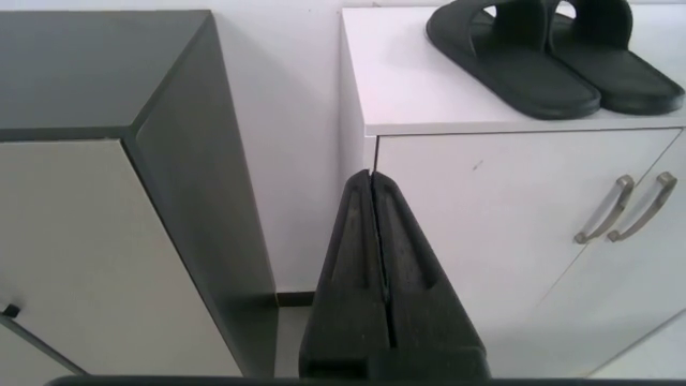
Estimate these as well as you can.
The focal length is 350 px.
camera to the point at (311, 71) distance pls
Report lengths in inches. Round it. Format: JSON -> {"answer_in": 20}
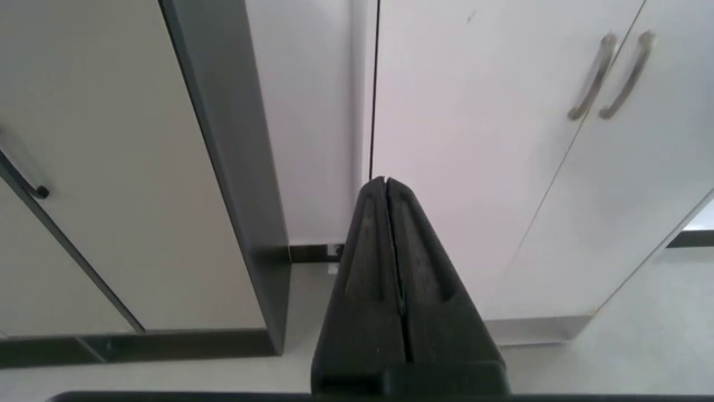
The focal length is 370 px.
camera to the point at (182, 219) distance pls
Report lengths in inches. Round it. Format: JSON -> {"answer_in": 17}
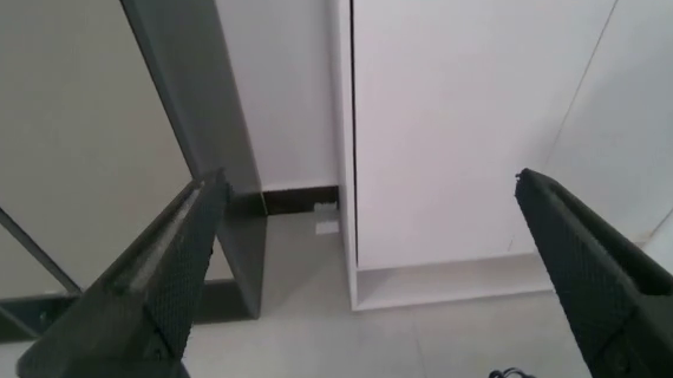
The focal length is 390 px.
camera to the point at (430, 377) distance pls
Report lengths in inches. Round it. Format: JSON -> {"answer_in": 21}
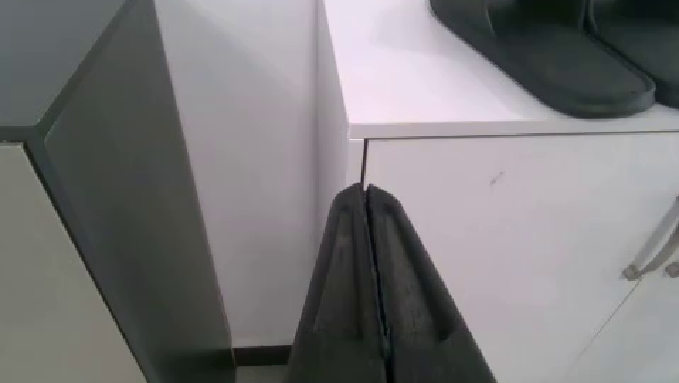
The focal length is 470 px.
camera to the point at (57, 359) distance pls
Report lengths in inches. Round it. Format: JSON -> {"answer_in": 14}
